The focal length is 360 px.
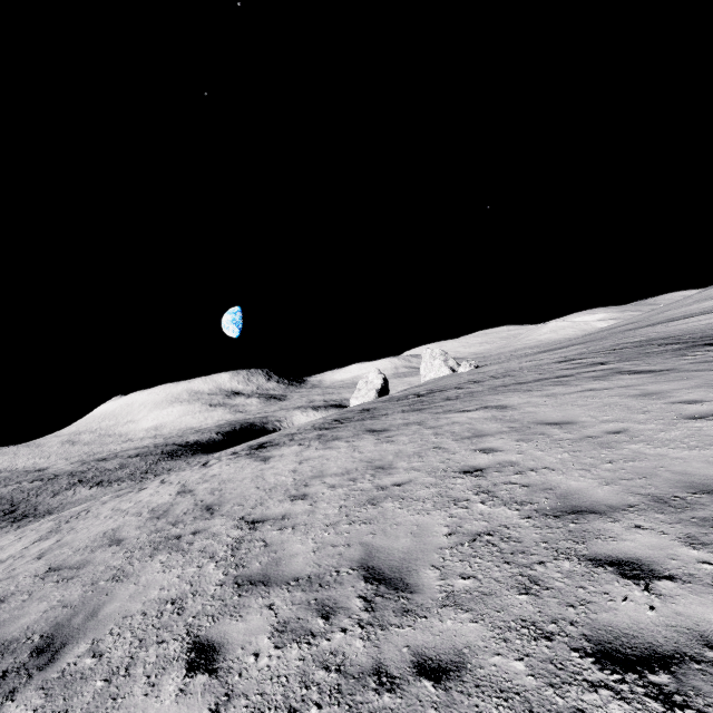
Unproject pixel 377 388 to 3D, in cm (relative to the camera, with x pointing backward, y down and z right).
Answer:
(-5594, 498, 323)

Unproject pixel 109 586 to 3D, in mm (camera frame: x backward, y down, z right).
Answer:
(-5621, 3627, -3891)

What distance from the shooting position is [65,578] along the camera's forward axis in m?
6.38

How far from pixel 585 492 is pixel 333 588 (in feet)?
11.5

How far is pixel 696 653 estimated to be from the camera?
238cm

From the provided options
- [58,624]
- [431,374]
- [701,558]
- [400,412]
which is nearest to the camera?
[701,558]

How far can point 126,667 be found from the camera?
11.8 ft

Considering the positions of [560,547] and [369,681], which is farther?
[560,547]

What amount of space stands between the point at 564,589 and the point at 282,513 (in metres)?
5.03

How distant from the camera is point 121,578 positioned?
5.79 meters

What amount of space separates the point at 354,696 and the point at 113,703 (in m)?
2.28

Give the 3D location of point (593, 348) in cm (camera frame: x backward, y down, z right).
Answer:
(-2192, -51, 1456)

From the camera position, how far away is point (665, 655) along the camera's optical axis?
95.0 inches

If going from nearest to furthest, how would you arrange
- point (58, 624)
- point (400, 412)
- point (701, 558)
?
point (701, 558) → point (58, 624) → point (400, 412)

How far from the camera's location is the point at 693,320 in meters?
25.1

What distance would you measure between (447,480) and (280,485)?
4411mm

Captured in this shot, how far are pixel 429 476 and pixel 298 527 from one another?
2.59 m

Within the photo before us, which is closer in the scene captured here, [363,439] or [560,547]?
[560,547]

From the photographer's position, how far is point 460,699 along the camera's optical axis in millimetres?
2457

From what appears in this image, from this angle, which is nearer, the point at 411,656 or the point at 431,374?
the point at 411,656

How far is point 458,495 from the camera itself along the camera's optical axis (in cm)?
571

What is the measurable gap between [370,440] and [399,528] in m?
6.05

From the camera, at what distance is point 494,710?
2.33m
